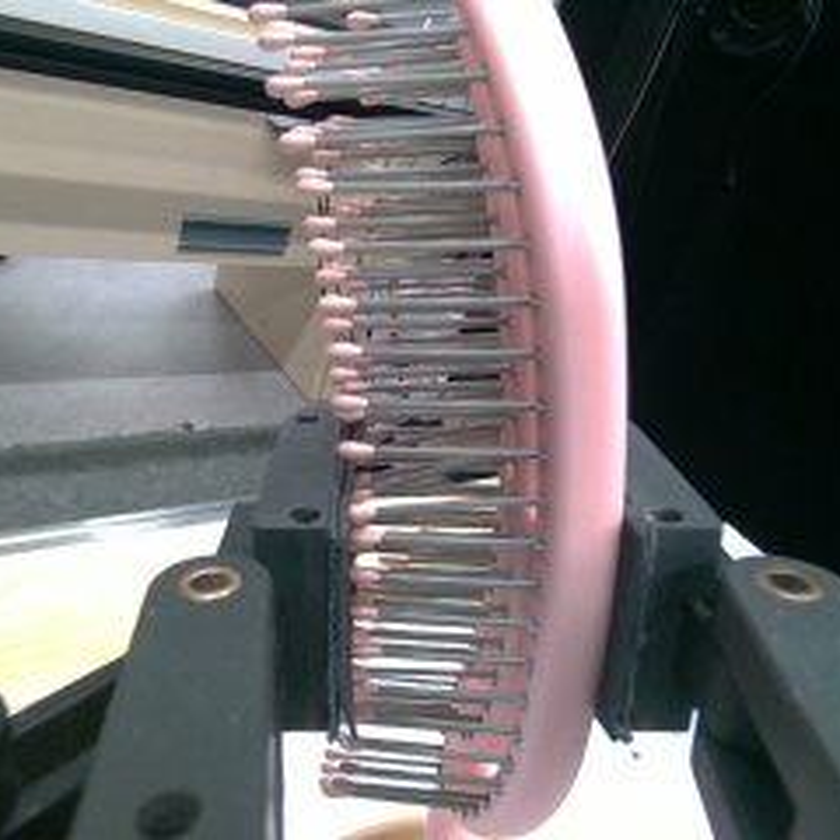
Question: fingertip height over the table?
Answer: 187 mm

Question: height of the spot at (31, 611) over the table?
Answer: 0 mm

